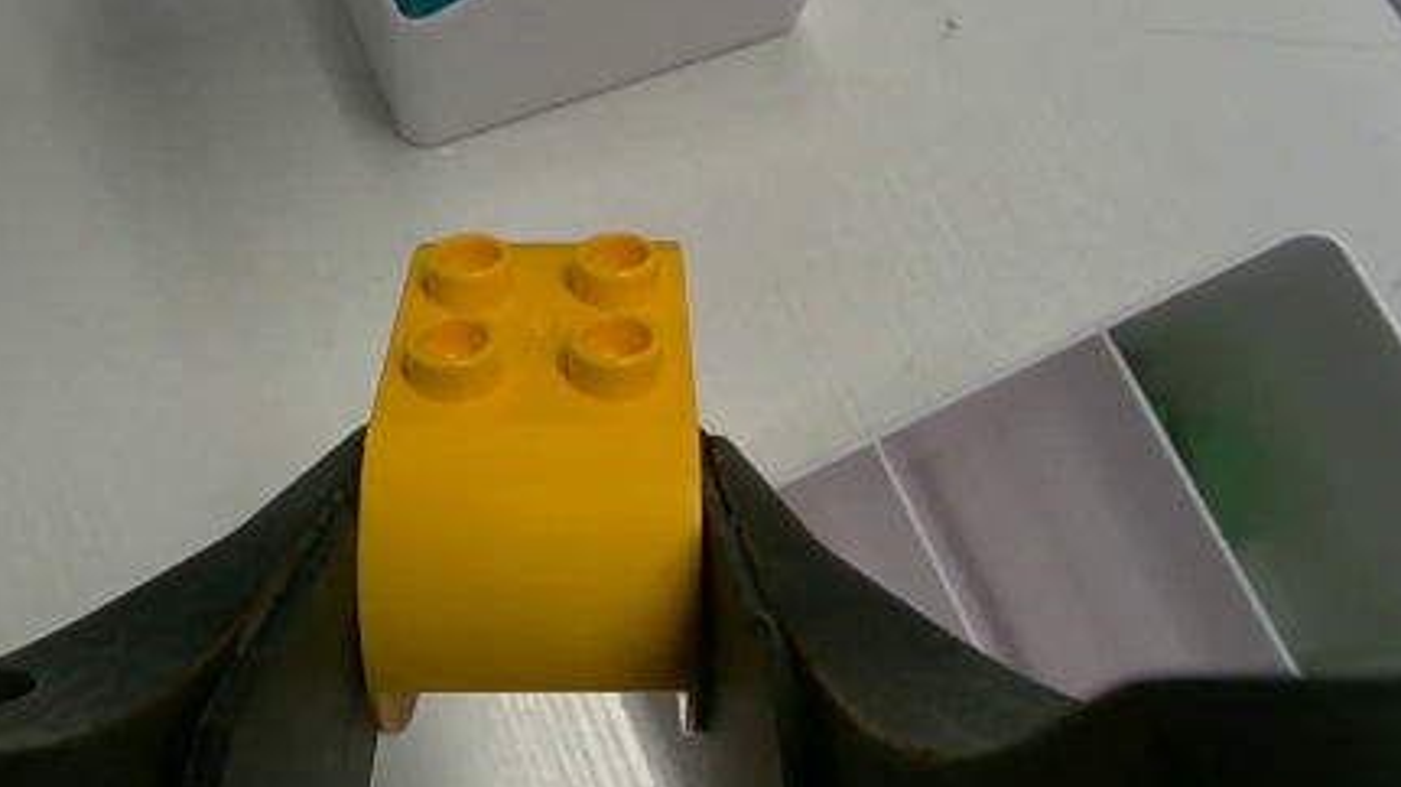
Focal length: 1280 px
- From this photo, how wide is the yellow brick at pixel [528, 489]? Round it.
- 0.03 m
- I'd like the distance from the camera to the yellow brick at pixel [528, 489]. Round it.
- 0.12 m
